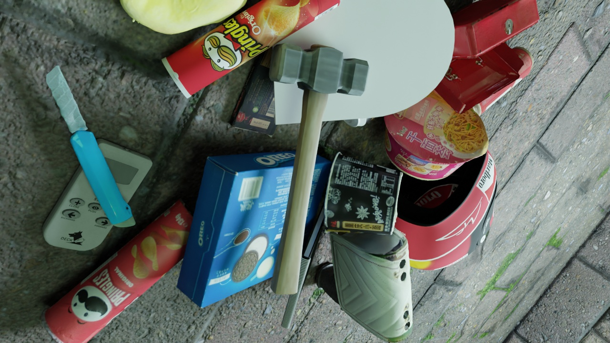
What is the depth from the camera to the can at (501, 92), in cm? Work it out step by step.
Opposite edges: (505, 44), (480, 116)
Real span across the line of sight ≈ 15.3 cm
Span in pixels = √((505 - 480)² + (116 - 44)²) = 76 px
Focal length ≈ 440 px
Depth = focal length · real span / span in pixels = 440 · 15.3 / 76 = 88.6 cm
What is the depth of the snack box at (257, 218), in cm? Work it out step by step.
Opposite edges: (240, 154), (203, 308)
Real span across the line of sight ≈ 23.4 cm
Span in pixels = √((240 - 203)² + (308 - 154)²) = 158 px
Depth = focal length · real span / span in pixels = 440 · 23.4 / 158 = 65.2 cm
